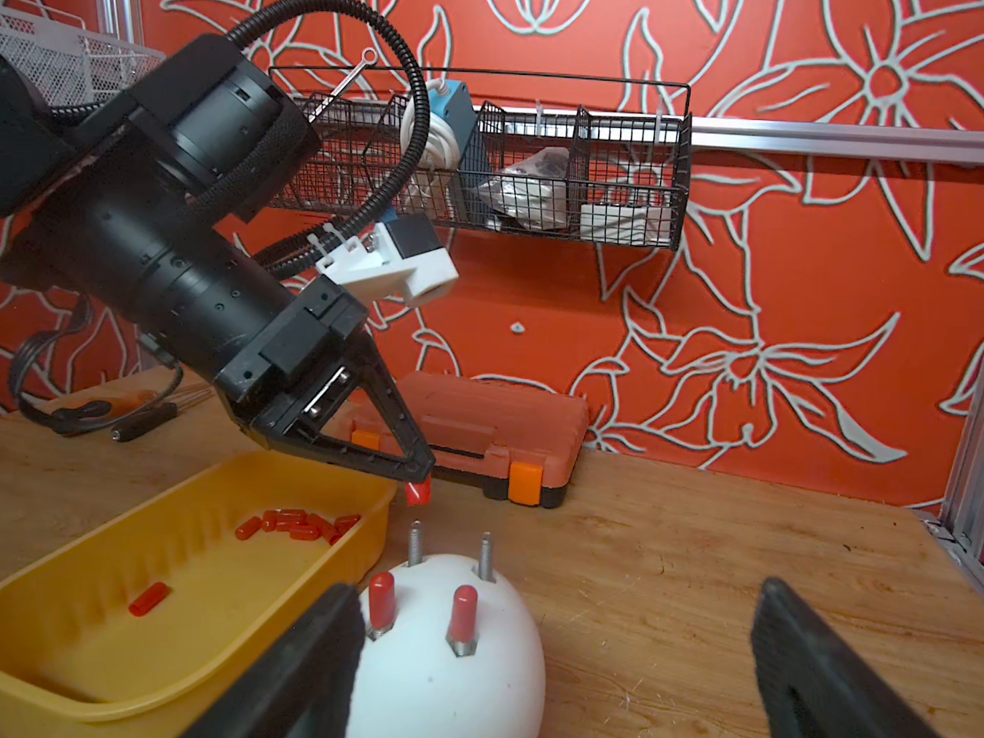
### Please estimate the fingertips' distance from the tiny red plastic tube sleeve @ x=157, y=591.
437 millimeters

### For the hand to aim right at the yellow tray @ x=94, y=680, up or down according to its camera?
down

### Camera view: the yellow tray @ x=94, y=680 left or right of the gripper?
left

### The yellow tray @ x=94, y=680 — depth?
310 millimeters

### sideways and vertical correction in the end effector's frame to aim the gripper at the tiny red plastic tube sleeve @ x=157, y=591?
308 millimeters left / 248 millimeters down

